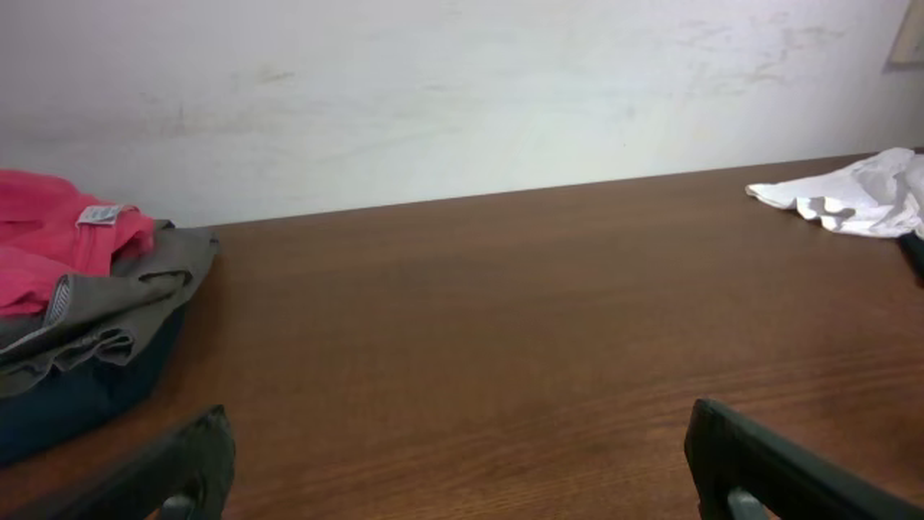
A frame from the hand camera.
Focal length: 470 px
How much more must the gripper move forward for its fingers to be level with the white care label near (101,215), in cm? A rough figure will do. Something like 28 cm.
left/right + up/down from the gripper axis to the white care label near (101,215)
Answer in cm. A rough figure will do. In the tool frame, pointing the fingers straight at the white care label near (101,215) calls for a shift of 29 cm left and 6 cm down.
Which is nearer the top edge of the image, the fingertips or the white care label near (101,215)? The white care label near (101,215) is closer to the top edge than the fingertips.
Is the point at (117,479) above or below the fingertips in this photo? In the photo, the point at (117,479) is below the fingertips.
